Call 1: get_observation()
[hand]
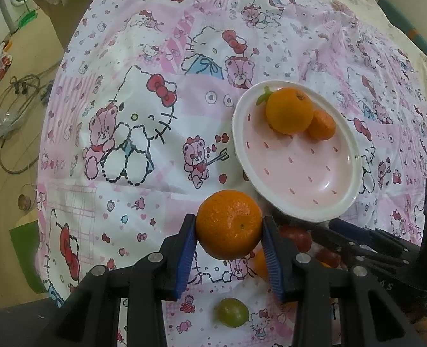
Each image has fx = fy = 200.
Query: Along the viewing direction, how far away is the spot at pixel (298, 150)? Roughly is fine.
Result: Approx. 243 mm
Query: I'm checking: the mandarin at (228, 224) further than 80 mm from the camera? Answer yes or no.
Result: Yes
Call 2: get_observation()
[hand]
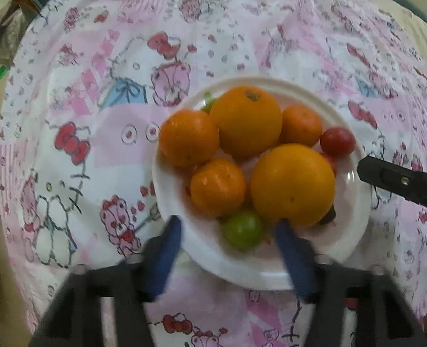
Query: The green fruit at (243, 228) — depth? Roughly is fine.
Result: Approx. 132 mm
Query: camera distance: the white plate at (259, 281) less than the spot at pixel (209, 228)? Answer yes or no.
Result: Yes
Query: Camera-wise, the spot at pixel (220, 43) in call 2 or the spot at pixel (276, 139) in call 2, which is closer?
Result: The spot at pixel (276, 139) in call 2
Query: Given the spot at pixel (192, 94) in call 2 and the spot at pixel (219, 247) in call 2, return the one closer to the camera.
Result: The spot at pixel (219, 247) in call 2
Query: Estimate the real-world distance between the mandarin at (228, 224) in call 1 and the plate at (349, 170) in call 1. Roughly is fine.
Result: Approx. 225 mm
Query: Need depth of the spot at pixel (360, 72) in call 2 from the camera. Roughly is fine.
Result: Approx. 215 mm
